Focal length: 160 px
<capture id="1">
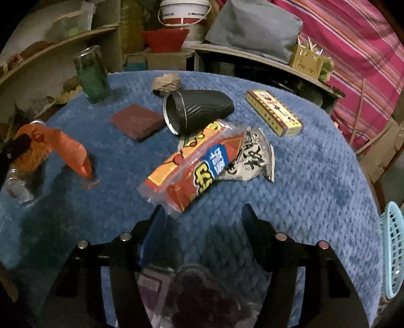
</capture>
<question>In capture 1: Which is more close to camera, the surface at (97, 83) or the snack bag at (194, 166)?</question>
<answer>snack bag at (194, 166)</answer>
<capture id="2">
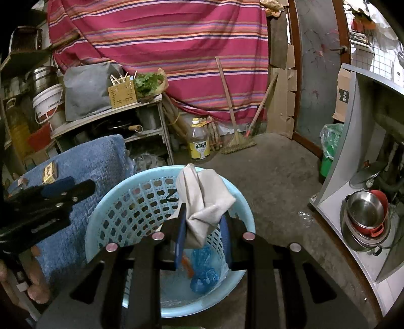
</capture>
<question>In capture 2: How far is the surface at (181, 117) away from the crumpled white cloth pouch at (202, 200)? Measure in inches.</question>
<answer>43.1</answer>
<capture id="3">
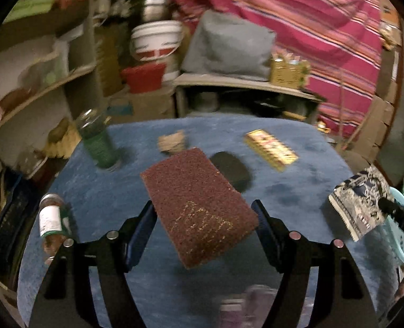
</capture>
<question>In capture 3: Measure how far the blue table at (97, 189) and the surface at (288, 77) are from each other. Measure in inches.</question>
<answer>34.1</answer>
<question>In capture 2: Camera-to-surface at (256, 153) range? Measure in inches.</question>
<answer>47.9</answer>
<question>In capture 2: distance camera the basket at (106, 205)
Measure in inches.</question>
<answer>8.8</answer>
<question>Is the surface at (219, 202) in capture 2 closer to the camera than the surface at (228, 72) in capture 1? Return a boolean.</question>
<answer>true</answer>
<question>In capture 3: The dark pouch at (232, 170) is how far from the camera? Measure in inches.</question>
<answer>9.3</answer>
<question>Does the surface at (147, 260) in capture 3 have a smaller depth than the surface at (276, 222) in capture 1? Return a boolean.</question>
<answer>false</answer>
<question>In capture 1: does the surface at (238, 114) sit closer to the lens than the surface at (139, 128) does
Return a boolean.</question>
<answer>false</answer>
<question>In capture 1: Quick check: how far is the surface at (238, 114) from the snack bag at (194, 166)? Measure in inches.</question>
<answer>6.6</answer>
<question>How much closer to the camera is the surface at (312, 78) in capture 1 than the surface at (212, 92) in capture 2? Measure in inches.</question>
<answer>27.1</answer>
